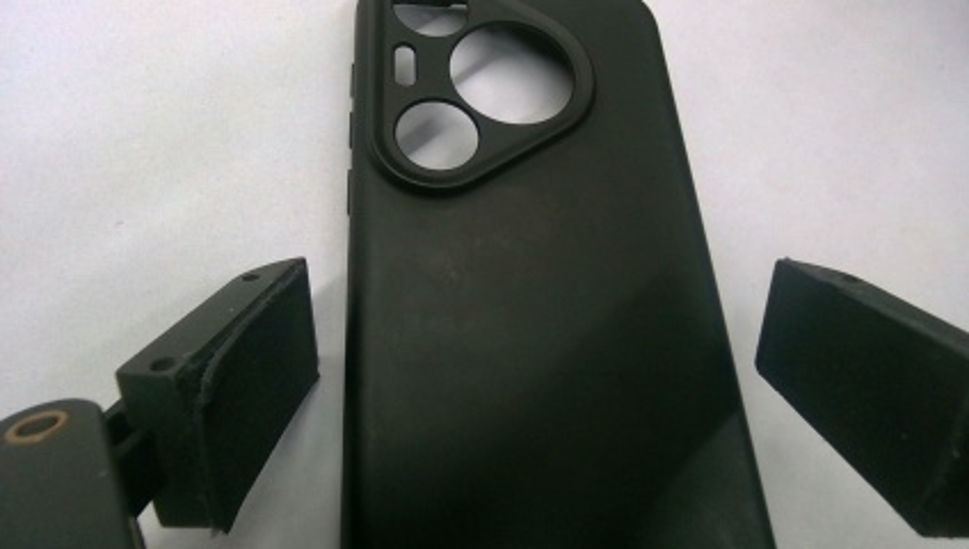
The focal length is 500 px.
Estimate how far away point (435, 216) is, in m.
0.10
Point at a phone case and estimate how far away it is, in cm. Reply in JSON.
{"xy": [538, 298], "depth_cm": 9.8}
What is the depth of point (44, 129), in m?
0.11
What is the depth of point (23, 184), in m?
0.10
